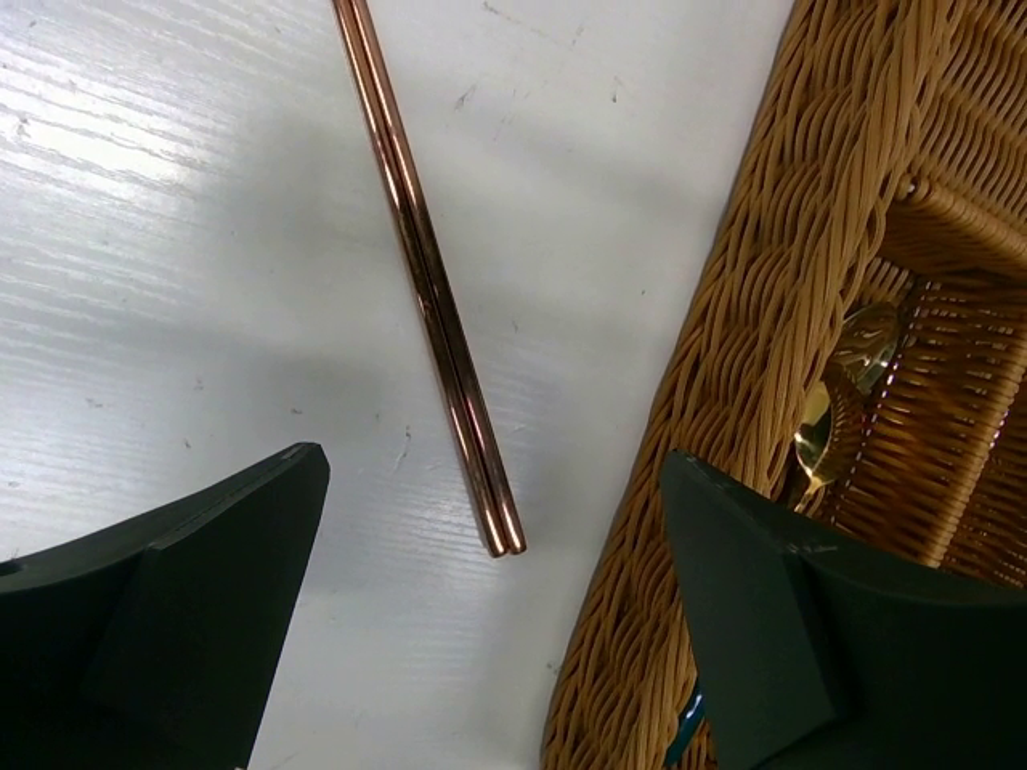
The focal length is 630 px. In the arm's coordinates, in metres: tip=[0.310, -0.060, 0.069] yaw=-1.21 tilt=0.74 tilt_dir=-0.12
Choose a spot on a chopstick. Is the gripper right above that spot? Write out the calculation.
Chopstick: pixel (461, 392)
Where the gripper would land: (423, 401)
Gap right in the image ≈ 0.013 m
Gap up in the image ≈ 0.003 m
Image right, in the arm's axes = (cos(yaw), sin(yaw)) = (cos(-1.21), sin(-1.21)) = (0.353, -0.936)
Image up, in the arm's axes = (-sin(yaw), cos(yaw)) = (0.936, 0.353)
Move = gap right × image right + gap up × image up = 0.013 × (0.353, -0.936) + 0.003 × (0.936, 0.353) = (0.007, -0.011) m
Target = tip + move = (0.310, -0.060) + (0.007, -0.011) = (0.317, -0.071) m
Length of the move = √(0.007² + (-0.011)²) = 0.013 m
Lined up (within 0.02 m)? 0.013 < 0.02, so yes
